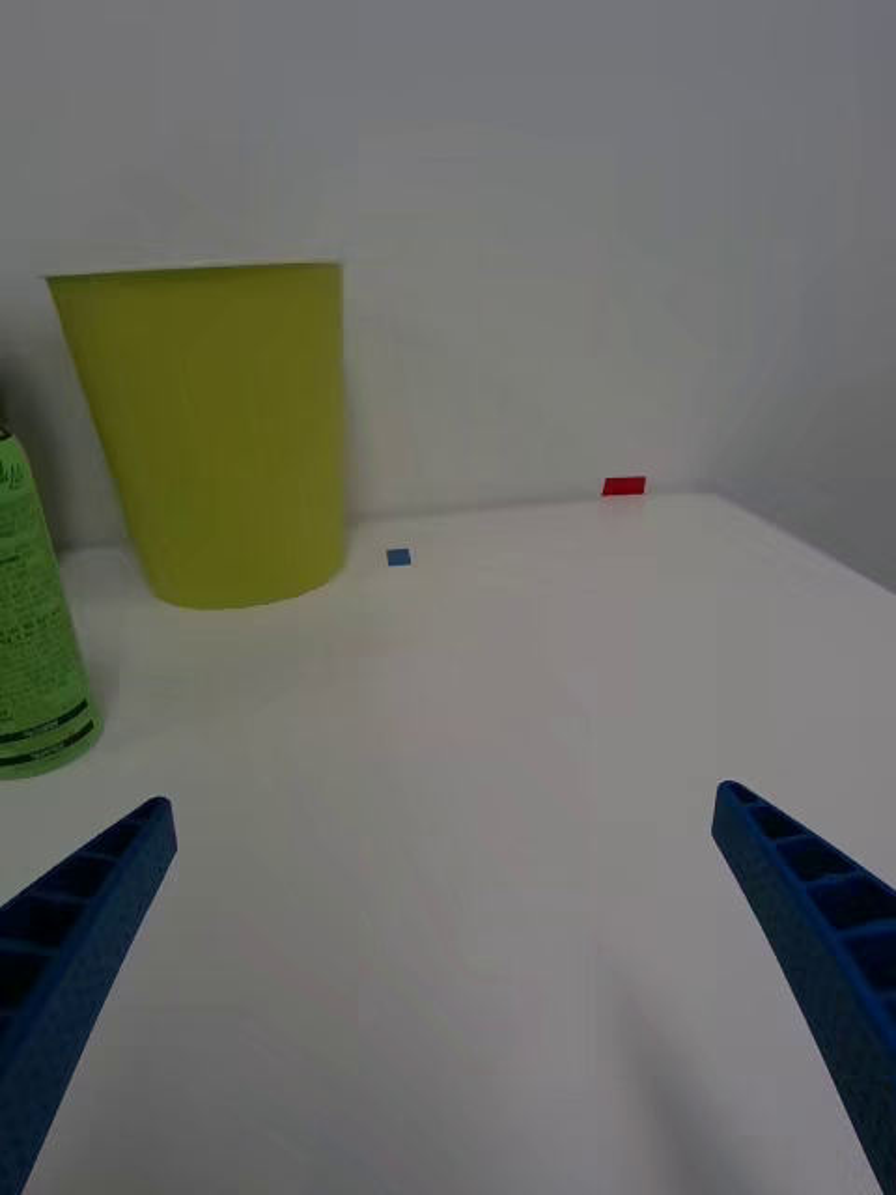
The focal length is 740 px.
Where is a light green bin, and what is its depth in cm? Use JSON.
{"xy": [213, 434], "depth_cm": 47.1}
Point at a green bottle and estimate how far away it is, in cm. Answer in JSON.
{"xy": [34, 617], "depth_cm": 33.6}
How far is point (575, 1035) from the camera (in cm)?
23.1
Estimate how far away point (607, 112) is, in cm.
56.9
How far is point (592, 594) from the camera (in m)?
0.53
